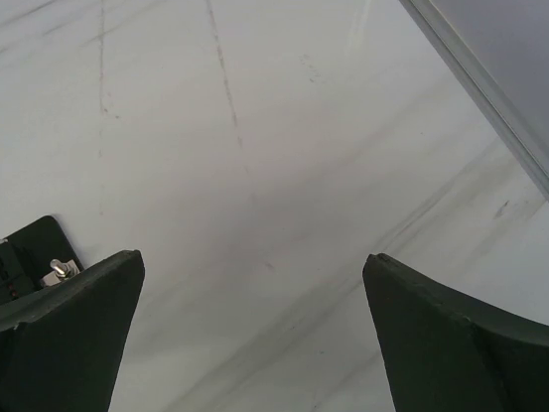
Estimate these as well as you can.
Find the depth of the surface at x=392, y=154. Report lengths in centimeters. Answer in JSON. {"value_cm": 26.3}
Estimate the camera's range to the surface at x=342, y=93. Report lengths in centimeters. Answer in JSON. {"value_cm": 29.1}
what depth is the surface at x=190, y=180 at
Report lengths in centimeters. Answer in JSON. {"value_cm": 24.5}
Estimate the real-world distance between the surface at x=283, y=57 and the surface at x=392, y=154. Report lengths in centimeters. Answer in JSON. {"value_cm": 12.0}
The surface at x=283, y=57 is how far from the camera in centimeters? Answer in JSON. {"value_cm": 31.0}
